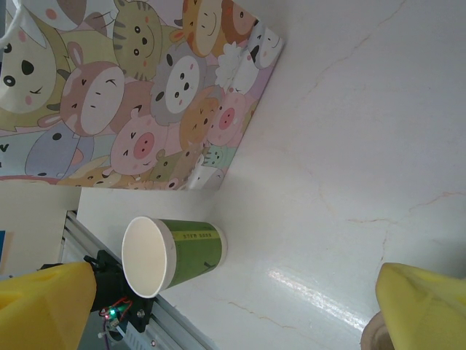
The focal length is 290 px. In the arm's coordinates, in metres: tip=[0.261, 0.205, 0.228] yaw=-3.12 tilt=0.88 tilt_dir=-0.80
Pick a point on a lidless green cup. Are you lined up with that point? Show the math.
Lidless green cup: pixel (165, 253)
Going straight down, the gripper lands at: (386, 236)
Offset right in the picture ~ -0.180 m
Offset up in the picture ~ -0.019 m
Picture right, in the arm's axes = (cos(yaw), sin(yaw)) = (cos(-3.12), sin(-3.12)) = (-1.000, -0.022)
Picture up, in the arm's axes = (-sin(yaw), cos(yaw)) = (0.022, -1.000)
Move = offset right * picture right + offset up * picture up = -0.180 * (-1.000, -0.022) + (-0.019) * (0.022, -1.000) = (0.180, 0.023) m
Target = tip + move = (0.261, 0.205) + (0.180, 0.023) = (0.441, 0.228) m
Distance to move = sqrt(0.180**2 + 0.023**2) = 0.181 m
Lined up (within 0.02 m)? 0.181 >= 0.02, so no
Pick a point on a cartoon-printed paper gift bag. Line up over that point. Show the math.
Cartoon-printed paper gift bag: pixel (135, 95)
Going straight down, the gripper lands at: (386, 236)
Offset right in the picture ~ -0.139 m
Offset up in the picture ~ 0.114 m
Picture right, in the arm's axes = (cos(yaw), sin(yaw)) = (cos(-3.12), sin(-3.12)) = (-1.000, -0.022)
Picture up, in the arm's axes = (-sin(yaw), cos(yaw)) = (0.022, -1.000)
Move = offset right * picture right + offset up * picture up = -0.139 * (-1.000, -0.022) + 0.114 * (0.022, -1.000) = (0.142, -0.111) m
Target = tip + move = (0.261, 0.205) + (0.142, -0.111) = (0.403, 0.094) m
Distance to move = sqrt(0.142**2 + (-0.111)**2) = 0.180 m
Already lined up (within 0.02 m)? 0.180 >= 0.02, so no
